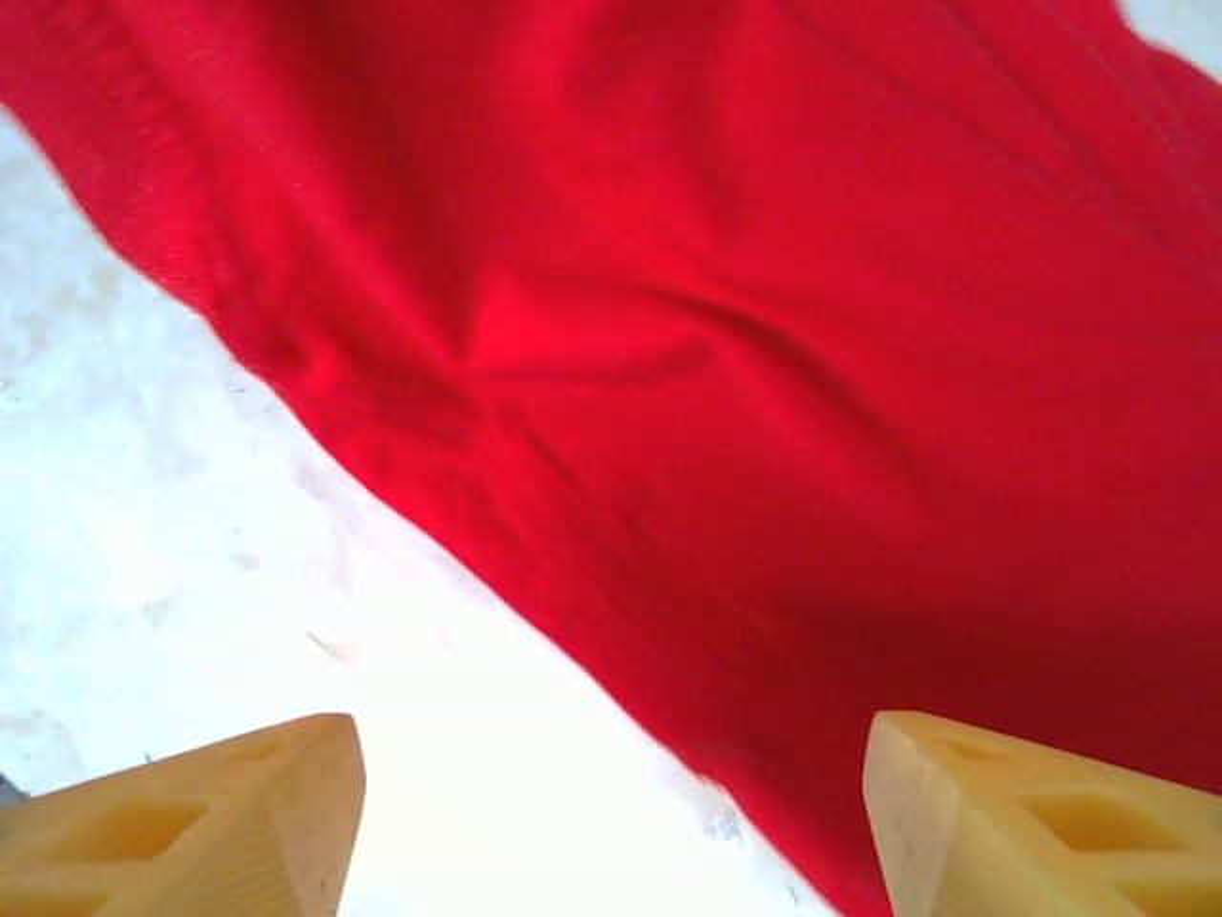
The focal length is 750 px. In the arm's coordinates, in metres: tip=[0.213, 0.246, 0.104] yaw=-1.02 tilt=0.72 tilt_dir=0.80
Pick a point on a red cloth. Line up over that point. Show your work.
Red cloth: pixel (778, 333)
Going straight down, the gripper lands at: (691, 706)
Gap right in the picture ≈ 0.024 m
Gap up in the picture ≈ 0.085 m
Picture right, in the arm's axes = (cos(yaw), sin(yaw)) = (cos(-1.02), sin(-1.02)) = (0.523, -0.852)
Picture up, in the arm's axes = (-sin(yaw), cos(yaw)) = (0.852, 0.523)
Move = gap right × picture right + gap up × picture up = 0.024 × (0.523, -0.852) + 0.085 × (0.852, 0.523) = (0.085, 0.024) m
New position = tip + move = (0.213, 0.246) + (0.085, 0.024) = (0.298, 0.270) m
Length of the move = √(0.085² + 0.024²) = 0.088 m
Lined up before the move (within 0.02 m)? 0.088 ≥ 0.02, so no
